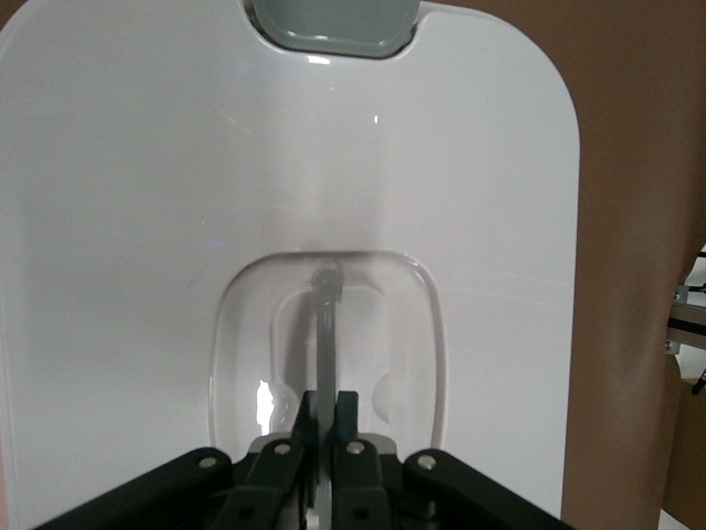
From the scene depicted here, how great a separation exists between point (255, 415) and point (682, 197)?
20.05 inches

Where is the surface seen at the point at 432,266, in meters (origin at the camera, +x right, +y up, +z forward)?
(0.036, 0.001, 0.201)

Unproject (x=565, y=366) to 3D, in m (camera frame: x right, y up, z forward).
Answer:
(0.104, -0.048, 0.213)

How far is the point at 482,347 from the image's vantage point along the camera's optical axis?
0.204 m

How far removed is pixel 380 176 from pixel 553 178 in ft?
0.270

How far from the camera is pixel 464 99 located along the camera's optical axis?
7.63 inches

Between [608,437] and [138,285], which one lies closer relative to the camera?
[138,285]

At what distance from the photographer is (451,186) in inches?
7.88

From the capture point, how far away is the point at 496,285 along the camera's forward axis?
0.674 ft

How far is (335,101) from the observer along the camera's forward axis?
0.181 metres

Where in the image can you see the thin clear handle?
[327,314]

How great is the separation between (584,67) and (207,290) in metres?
0.427

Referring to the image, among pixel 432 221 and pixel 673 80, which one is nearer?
pixel 432 221

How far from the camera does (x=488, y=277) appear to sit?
0.673 feet

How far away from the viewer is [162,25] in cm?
16.2

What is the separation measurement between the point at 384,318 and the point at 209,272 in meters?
0.080

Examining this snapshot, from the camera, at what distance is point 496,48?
18.9 cm

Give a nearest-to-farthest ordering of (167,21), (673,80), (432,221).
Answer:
(167,21)
(432,221)
(673,80)
